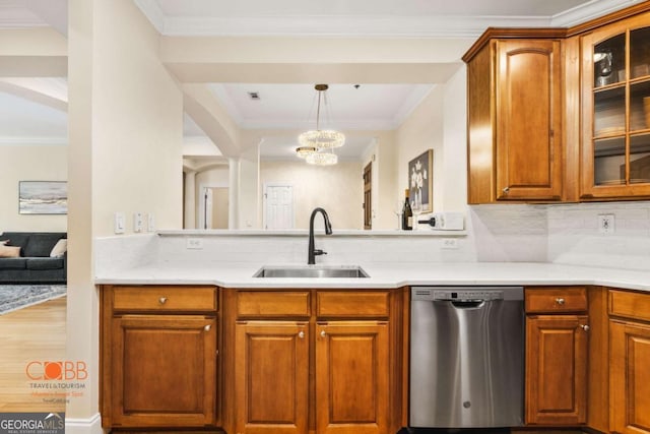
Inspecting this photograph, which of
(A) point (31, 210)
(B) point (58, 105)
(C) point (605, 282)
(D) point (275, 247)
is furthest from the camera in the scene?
(A) point (31, 210)

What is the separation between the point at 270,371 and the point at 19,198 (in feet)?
24.7

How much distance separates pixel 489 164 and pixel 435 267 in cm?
74

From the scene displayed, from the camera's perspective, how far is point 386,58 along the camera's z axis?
249 centimetres

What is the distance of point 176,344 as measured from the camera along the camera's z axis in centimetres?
180

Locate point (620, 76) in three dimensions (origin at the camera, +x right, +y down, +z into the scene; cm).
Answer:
(168, -80, 199)

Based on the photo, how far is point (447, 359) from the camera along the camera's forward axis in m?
1.80

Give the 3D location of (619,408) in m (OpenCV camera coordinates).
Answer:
(1.44, 0.94, 1.71)

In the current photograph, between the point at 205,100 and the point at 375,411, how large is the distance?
3271 millimetres

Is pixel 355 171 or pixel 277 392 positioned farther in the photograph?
pixel 355 171

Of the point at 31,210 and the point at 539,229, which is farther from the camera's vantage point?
the point at 31,210

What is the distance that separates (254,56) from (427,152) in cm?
216

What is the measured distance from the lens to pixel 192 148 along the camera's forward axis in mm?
6652

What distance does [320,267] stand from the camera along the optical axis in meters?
2.35

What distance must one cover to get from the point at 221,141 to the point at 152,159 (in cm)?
270

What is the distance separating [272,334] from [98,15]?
1855mm

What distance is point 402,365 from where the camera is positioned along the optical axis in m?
1.81

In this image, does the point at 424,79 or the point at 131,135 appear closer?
the point at 131,135

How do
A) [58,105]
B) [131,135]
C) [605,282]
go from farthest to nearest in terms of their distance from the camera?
[58,105]
[131,135]
[605,282]

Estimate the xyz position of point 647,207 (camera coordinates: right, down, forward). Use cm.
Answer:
(200, -6, 217)

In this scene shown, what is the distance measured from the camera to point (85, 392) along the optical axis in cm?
176

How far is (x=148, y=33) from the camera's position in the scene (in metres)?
2.31

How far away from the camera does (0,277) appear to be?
18.6 ft
